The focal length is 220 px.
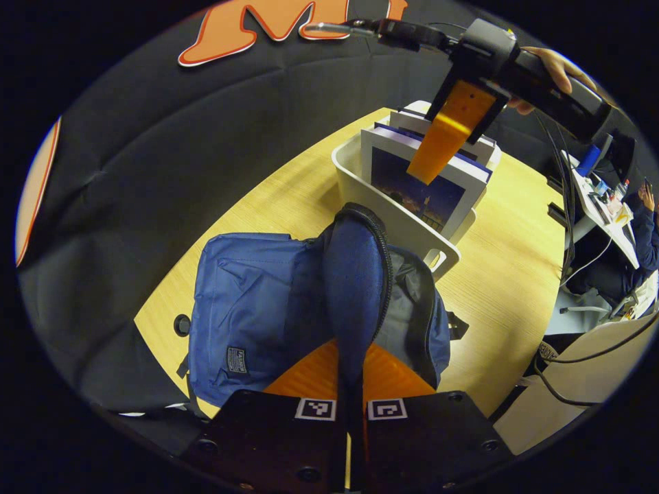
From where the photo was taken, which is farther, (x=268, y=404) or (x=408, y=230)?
(x=408, y=230)

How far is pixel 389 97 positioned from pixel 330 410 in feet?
3.272

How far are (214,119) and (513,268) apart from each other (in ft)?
2.273

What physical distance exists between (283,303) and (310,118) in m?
0.500

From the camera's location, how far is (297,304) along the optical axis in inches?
12.39

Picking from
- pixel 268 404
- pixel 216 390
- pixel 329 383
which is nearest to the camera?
pixel 268 404

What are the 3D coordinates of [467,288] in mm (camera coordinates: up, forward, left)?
(-96, 378, -280)

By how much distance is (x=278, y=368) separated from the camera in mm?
262

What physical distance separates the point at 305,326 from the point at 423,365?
20.0 centimetres

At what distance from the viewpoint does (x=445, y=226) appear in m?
0.286

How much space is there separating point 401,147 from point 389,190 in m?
0.094

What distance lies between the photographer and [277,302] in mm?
315

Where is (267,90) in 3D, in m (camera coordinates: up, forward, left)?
(0.330, 0.297, 0.121)

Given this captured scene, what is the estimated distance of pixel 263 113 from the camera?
34.3 centimetres

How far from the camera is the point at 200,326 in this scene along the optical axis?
27.9cm

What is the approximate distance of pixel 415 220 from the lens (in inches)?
11.47

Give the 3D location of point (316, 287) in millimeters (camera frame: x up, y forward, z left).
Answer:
(-70, 326, 20)

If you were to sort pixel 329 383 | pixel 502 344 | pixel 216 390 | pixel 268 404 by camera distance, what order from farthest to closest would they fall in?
pixel 502 344 > pixel 216 390 > pixel 329 383 > pixel 268 404

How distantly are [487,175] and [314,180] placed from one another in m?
0.425

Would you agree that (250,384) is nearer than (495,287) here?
Yes

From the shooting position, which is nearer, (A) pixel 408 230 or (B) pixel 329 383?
(B) pixel 329 383

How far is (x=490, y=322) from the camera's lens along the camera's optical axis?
0.336 m

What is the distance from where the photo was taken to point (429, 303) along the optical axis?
327 mm
